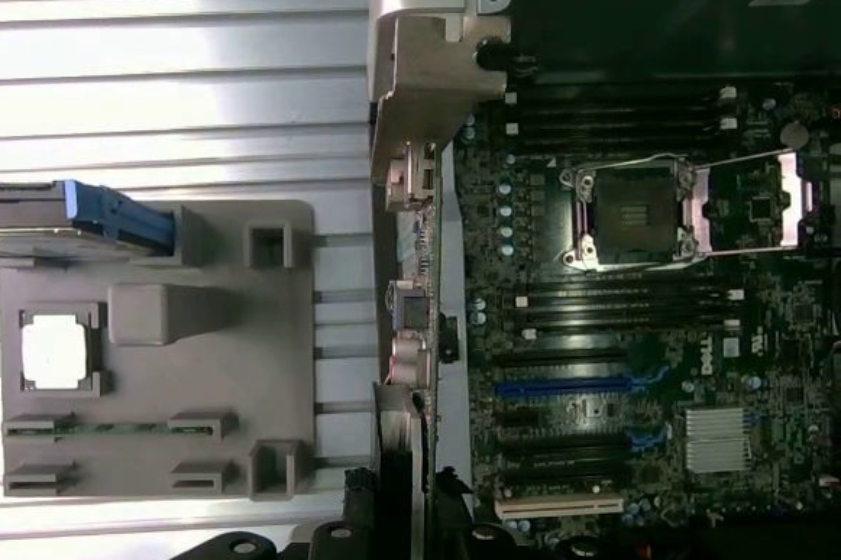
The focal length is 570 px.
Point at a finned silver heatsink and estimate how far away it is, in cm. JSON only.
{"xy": [717, 430], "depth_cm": 39.4}
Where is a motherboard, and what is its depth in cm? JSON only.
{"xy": [653, 243], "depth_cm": 39.3}
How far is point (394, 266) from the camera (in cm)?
39.2
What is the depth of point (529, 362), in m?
0.393
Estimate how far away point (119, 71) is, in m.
0.400
